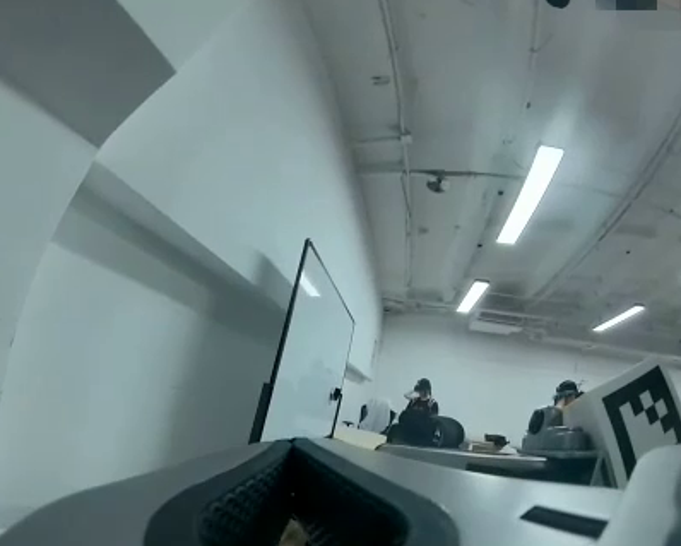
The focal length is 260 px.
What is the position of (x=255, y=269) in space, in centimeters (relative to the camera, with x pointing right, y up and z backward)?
(-30.5, 1.8, -90.5)

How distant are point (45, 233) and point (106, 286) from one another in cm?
29.4

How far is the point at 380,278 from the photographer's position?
4.338 m

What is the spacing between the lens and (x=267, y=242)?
98.2 centimetres

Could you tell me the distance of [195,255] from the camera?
731 millimetres

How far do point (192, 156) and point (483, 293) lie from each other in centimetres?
393.0

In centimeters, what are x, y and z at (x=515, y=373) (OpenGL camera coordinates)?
(337.9, -174.4, -436.5)

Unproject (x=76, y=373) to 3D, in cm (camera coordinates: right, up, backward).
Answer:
(-62.9, -22.6, -38.5)

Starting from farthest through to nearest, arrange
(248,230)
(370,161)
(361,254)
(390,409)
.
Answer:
(390,409), (361,254), (370,161), (248,230)

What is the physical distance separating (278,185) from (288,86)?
520mm

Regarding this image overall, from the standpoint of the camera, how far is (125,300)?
1.776 feet

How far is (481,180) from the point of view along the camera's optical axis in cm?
256.0

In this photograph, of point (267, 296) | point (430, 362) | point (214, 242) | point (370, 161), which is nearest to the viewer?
point (214, 242)

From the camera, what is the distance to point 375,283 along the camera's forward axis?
394.9 cm

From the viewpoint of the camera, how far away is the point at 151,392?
604mm

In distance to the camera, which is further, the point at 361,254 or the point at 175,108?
the point at 361,254

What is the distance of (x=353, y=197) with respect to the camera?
2306 millimetres

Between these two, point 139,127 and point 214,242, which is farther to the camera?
point 214,242

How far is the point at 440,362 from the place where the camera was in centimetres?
479.9

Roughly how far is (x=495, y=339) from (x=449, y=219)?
3074 millimetres

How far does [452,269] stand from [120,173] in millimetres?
4284

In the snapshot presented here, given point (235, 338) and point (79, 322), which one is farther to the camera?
point (235, 338)

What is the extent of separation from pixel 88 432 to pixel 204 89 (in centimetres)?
101.2
